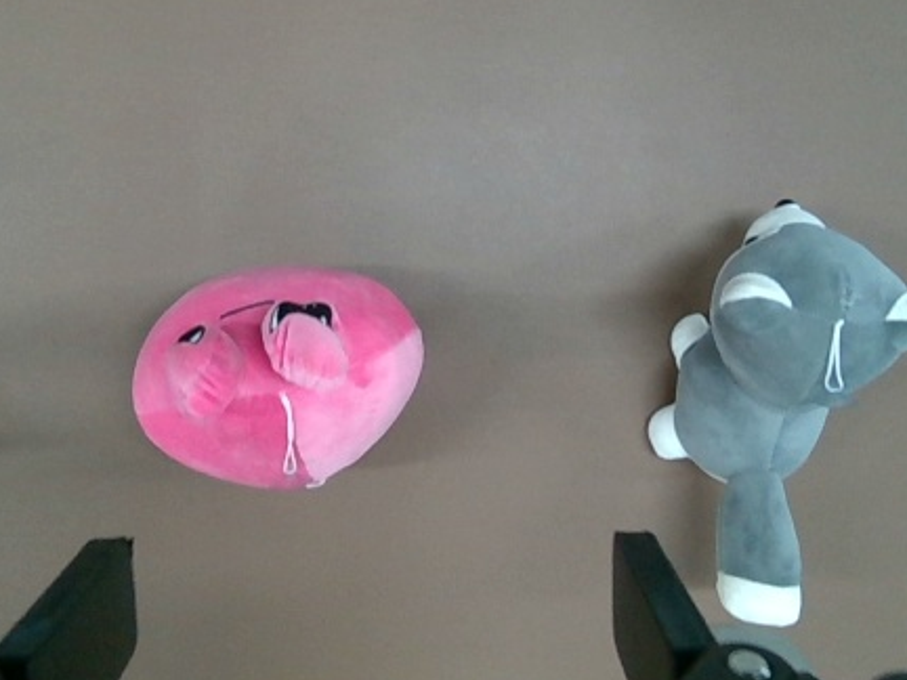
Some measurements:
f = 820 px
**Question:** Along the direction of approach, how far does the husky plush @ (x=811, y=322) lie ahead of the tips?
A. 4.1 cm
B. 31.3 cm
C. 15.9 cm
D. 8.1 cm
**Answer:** B.

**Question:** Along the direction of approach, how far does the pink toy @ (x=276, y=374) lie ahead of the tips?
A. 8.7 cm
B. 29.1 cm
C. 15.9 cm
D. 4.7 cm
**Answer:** B.

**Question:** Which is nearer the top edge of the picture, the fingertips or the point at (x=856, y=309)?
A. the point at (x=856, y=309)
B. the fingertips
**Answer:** A.

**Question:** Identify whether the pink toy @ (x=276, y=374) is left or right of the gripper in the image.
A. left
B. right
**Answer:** A.

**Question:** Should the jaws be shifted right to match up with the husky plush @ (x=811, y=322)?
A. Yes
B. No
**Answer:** A.

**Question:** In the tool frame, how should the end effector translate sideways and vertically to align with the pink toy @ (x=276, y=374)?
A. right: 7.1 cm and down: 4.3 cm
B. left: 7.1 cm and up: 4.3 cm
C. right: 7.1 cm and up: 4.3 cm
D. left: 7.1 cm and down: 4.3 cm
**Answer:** D.

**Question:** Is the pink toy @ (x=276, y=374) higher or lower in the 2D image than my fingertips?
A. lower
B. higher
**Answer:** B.

